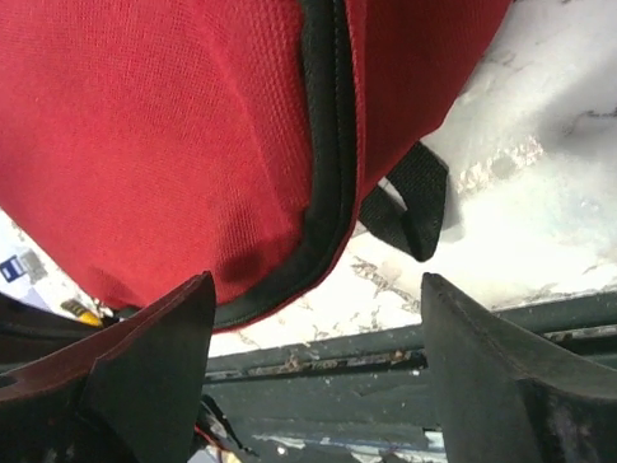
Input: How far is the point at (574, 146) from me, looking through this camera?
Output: 15.2 cm
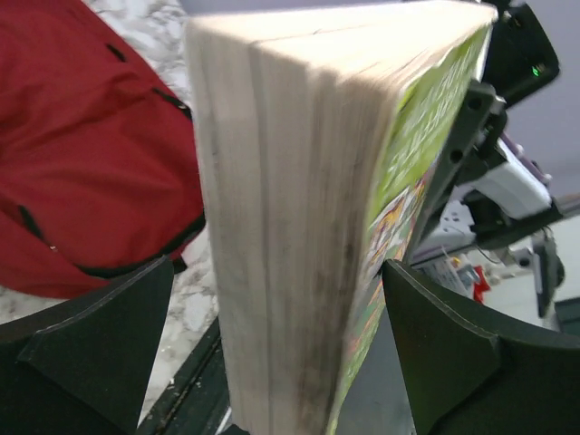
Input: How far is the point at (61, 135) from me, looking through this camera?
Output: 39.1 cm
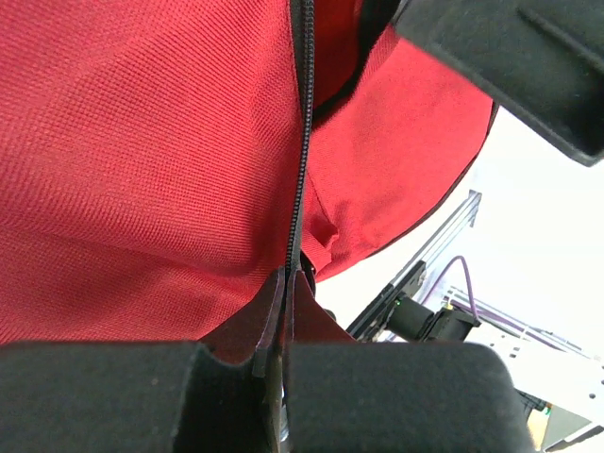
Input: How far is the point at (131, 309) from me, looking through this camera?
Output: 13.2 cm
